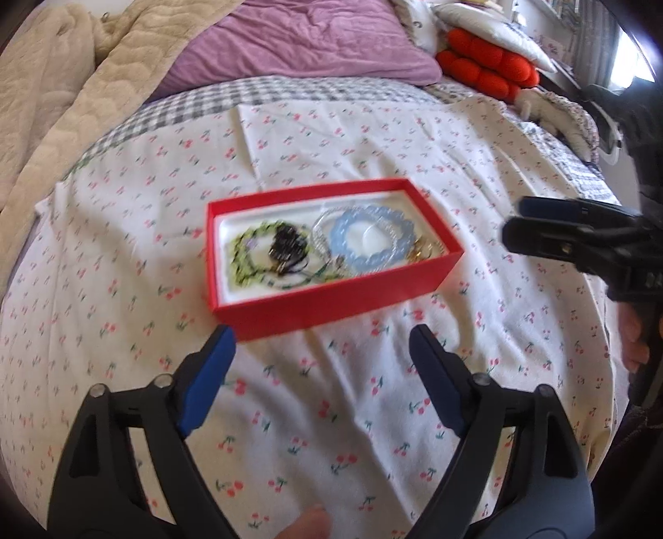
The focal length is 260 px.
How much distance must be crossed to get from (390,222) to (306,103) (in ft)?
0.814

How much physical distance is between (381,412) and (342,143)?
12.44 inches

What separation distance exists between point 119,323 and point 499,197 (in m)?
0.467

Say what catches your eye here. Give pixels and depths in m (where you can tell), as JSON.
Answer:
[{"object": "clear beaded bracelet", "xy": [321, 232]}, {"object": "blue beaded bracelet", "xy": [373, 243]}, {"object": "cherry-print sheet", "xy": [373, 145], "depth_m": 0.316}, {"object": "red box", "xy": [332, 307], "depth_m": 0.165}, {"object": "green beaded bracelet", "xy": [245, 255]}]

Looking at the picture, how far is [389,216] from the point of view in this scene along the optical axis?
206 mm

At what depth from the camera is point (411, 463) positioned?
0.411 feet

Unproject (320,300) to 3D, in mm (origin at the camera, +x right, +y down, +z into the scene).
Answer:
(0, 24, 153)

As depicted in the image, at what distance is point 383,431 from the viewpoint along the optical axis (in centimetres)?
14.1

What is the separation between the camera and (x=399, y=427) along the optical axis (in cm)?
14.3

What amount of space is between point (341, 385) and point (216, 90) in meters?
0.481

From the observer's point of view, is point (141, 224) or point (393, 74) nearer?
point (141, 224)

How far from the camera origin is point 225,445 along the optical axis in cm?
12.5

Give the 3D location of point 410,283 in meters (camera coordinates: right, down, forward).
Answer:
(0.065, 0.016, 0.177)

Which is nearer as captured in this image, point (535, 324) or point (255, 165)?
point (535, 324)

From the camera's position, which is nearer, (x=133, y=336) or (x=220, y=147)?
(x=133, y=336)

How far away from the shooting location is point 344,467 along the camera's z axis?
0.126m

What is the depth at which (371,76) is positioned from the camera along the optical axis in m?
0.510

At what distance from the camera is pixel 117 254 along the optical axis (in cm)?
19.1
